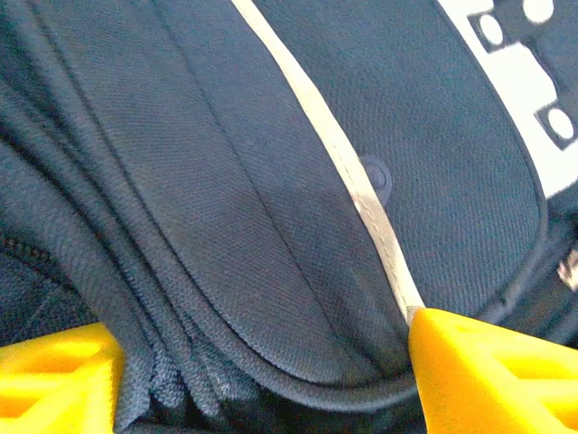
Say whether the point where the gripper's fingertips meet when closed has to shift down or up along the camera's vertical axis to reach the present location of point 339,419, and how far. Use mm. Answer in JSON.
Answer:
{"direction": "down", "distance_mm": 27}

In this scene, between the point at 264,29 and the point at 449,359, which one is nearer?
the point at 449,359

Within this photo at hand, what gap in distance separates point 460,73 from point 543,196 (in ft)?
0.220

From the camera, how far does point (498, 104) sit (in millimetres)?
162

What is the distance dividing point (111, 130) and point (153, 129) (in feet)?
0.033

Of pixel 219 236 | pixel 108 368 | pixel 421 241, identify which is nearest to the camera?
pixel 108 368

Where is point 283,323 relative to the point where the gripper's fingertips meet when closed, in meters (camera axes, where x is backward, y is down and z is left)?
(0.000, -0.001, 0.002)

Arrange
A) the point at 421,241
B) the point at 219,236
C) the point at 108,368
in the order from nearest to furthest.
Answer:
the point at 108,368, the point at 219,236, the point at 421,241

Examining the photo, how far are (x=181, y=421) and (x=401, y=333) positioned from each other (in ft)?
0.226

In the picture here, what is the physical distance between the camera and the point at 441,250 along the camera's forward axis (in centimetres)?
13.2

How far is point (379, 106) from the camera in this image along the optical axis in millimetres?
136

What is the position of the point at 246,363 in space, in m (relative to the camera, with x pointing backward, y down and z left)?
(-0.085, 0.036, 0.010)

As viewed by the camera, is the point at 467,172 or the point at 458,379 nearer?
the point at 458,379

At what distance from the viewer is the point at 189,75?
106 millimetres

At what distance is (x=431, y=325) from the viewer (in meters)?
0.083

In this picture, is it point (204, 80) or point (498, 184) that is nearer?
point (204, 80)

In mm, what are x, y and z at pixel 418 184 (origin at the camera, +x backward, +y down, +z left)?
(-136, -12, -51)

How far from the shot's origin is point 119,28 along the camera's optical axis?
0.097 m

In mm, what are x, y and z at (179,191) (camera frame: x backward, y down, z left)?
(-90, -6, 28)

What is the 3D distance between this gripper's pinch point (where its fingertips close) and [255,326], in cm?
1.1

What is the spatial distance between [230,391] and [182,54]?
0.096 meters

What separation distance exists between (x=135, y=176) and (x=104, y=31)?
0.140 feet

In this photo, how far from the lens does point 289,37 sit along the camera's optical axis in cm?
12.7

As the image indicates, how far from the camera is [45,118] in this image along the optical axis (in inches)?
3.28

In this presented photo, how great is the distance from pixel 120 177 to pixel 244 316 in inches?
1.78

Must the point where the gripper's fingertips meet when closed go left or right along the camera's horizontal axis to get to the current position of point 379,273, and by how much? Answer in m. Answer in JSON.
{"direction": "right", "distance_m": 0.029}

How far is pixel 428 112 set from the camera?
0.480 ft
